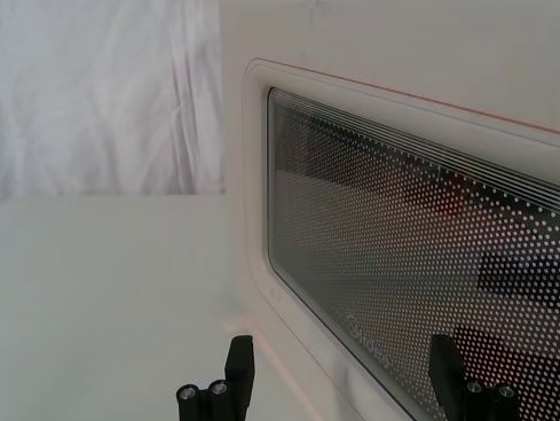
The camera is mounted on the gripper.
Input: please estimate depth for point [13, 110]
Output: approx. 25.9 in
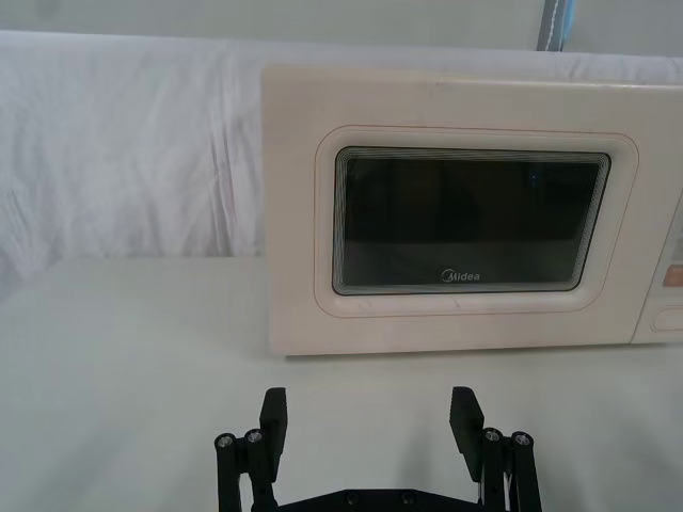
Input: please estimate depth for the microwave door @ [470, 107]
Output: approx. 12.2 in
